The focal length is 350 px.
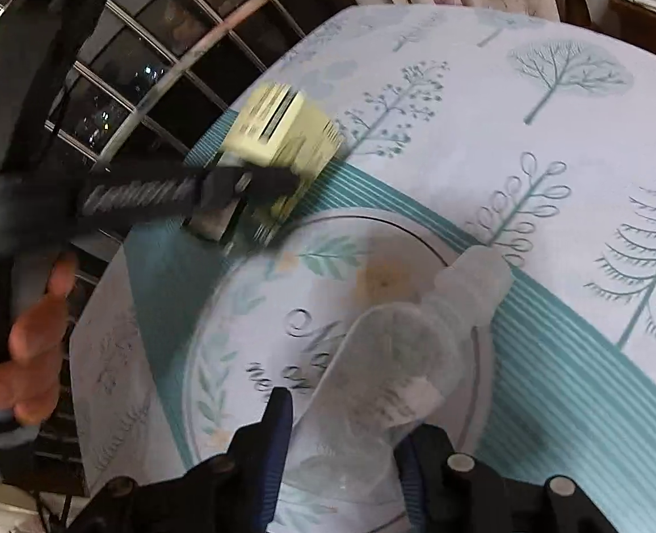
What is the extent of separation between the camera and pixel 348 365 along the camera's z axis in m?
0.105

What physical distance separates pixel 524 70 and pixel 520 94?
3.3 centimetres

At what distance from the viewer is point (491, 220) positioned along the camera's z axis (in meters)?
0.164

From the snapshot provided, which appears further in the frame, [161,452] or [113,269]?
[113,269]

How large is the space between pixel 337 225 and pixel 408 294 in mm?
71

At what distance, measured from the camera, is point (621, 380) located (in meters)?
0.099

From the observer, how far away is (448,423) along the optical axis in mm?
133

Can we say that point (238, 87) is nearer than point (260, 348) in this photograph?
No

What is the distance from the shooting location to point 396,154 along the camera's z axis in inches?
8.65

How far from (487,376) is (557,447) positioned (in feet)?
0.149

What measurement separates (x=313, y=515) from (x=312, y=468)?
2.98 inches

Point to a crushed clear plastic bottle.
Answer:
[395, 365]

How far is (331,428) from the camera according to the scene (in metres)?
0.096

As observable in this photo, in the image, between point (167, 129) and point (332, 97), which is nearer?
point (332, 97)

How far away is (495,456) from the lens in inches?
4.52

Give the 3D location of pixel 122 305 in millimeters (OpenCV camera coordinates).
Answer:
(-236, 39, 346)

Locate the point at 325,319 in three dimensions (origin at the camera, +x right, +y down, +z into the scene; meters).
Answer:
(-0.001, 0.029, 0.191)

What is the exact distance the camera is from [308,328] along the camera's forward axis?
0.194m

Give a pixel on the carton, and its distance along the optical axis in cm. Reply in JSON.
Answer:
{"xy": [286, 142], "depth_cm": 16.9}
